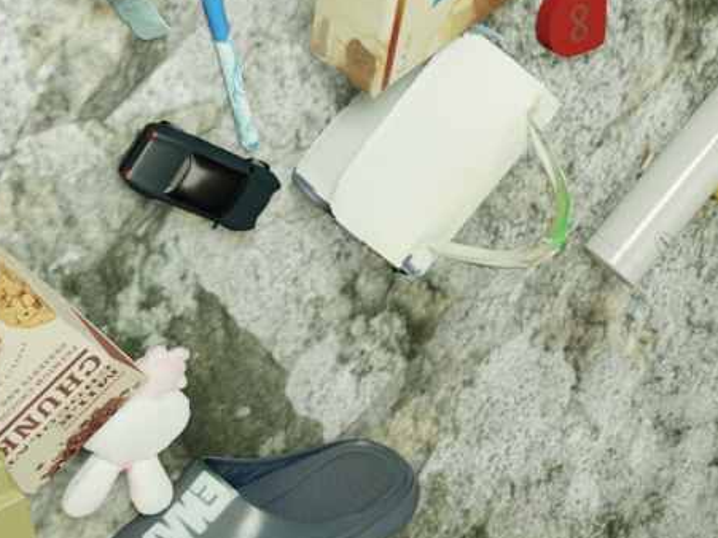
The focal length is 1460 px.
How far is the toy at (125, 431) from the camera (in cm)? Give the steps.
Edge pixels: (177, 347), (140, 514)
Real size ≈ 10.6 cm
Size in the image = √((177 − 140)² + (514 − 347)²) = 171 px
Depth = focal length × real size ÷ size in the image = 1460 × 10.6 ÷ 171 = 90.5 cm
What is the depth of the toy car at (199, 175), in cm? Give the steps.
Edge pixels: (129, 146), (267, 205)
Real size ≈ 8.7 cm
Size in the image = √((267 − 129)² + (205 − 146)²) = 150 px
Depth = focal length × real size ÷ size in the image = 1460 × 8.7 ÷ 150 = 84.7 cm
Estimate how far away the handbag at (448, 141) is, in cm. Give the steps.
Edge pixels: (294, 176), (564, 177)
Real size ≈ 16.1 cm
Size in the image = √((564 − 294)² + (177 − 176)²) = 270 px
Depth = focal length × real size ÷ size in the image = 1460 × 16.1 ÷ 270 = 87.1 cm
